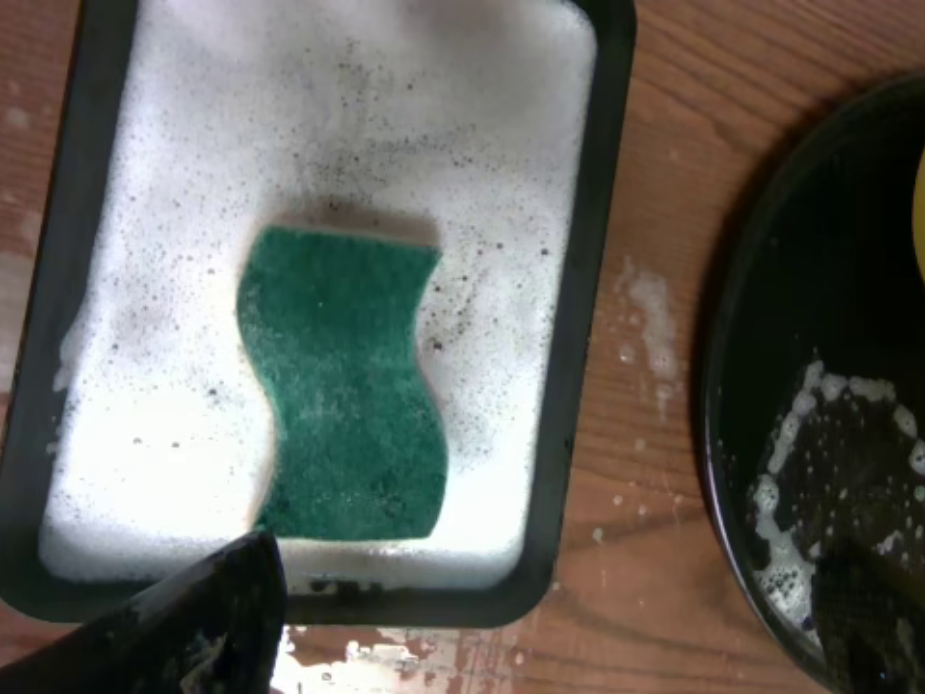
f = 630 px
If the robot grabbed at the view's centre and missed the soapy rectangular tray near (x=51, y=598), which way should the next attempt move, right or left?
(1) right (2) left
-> (2) left
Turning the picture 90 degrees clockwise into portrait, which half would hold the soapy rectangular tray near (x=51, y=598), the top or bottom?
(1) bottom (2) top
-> (2) top
